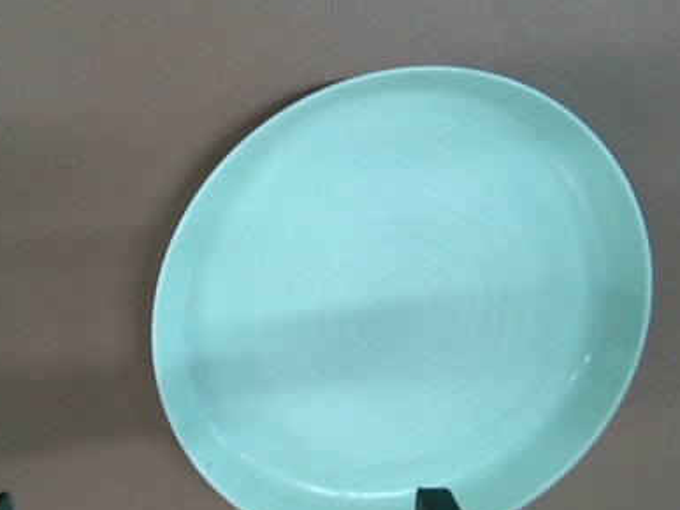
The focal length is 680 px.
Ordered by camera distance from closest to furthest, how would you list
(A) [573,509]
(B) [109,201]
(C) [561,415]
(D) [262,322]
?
(B) [109,201]
(D) [262,322]
(C) [561,415]
(A) [573,509]

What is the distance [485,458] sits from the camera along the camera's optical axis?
0.290 metres

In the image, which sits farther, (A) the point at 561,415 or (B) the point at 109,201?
(A) the point at 561,415

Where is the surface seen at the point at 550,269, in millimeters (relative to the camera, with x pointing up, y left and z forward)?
(-6, -80, 273)

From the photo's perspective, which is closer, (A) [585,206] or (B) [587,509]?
(A) [585,206]

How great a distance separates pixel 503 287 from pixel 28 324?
6.98 inches

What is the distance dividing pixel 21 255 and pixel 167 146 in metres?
0.063

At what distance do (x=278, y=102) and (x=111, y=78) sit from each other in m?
0.056

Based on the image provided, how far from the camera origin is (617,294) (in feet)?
0.904

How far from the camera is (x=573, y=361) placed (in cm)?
28.6

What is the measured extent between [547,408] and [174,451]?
0.496 feet

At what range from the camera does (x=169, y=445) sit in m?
0.259

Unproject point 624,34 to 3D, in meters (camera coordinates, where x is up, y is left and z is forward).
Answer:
(0.079, -0.101, 0.256)

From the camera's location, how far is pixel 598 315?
280 millimetres

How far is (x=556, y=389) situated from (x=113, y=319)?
17.8 cm

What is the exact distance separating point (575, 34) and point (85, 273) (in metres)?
0.194

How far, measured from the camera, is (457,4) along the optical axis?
23.8cm

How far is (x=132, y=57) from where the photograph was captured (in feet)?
0.708

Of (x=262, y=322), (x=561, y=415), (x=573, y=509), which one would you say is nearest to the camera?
(x=262, y=322)

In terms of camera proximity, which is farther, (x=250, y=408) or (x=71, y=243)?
(x=250, y=408)

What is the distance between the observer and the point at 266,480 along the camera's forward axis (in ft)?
0.879

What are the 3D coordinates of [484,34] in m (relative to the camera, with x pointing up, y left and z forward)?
(0.077, -0.049, 0.243)

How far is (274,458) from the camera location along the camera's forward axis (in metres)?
0.268
